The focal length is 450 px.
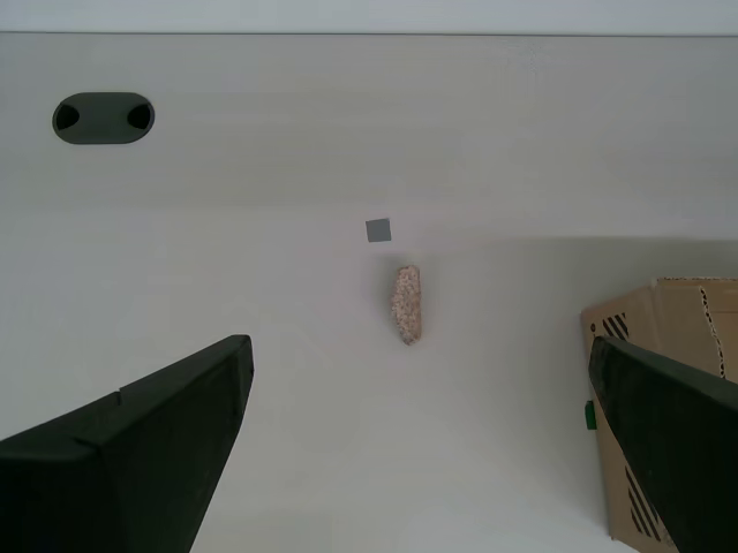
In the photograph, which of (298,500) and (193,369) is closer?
(193,369)

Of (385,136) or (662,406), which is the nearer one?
(662,406)

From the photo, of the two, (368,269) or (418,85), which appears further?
(418,85)

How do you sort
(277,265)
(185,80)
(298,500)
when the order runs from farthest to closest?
(185,80) > (277,265) > (298,500)

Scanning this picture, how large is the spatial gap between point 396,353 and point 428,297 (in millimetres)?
60

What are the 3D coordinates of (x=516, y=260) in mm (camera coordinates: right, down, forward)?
(135, -20, 439)

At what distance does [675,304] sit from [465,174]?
230mm

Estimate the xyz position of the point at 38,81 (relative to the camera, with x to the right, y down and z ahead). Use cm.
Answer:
(-34.6, -20.5, 46.2)

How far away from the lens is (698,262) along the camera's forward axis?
446mm

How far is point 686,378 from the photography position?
8.0 centimetres

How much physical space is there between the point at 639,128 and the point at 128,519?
55.5 centimetres

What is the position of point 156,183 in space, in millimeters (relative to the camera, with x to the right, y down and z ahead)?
(-215, -95, 442)

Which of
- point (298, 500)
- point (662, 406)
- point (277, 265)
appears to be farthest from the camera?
point (277, 265)

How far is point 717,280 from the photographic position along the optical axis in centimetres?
35.1

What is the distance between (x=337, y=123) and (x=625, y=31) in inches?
13.26

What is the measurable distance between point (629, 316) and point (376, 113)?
1.002 feet

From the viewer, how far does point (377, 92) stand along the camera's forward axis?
476 millimetres

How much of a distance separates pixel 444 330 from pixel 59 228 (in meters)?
0.375

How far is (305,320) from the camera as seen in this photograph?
41.7cm

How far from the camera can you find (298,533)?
372mm

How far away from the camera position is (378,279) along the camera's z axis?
1.407 ft

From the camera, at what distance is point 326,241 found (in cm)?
43.5

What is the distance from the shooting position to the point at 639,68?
1.622 feet
